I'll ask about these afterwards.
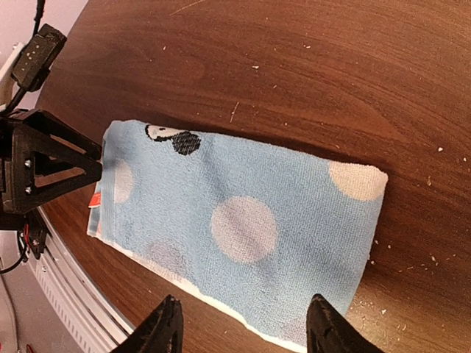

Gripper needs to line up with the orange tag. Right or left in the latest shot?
left
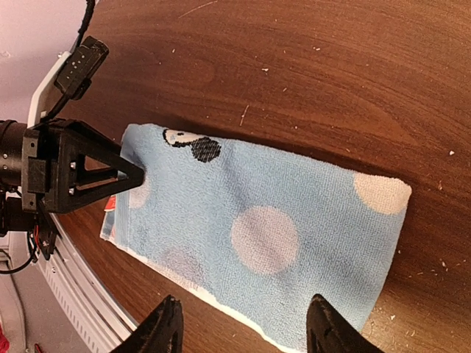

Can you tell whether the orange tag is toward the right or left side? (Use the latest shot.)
left
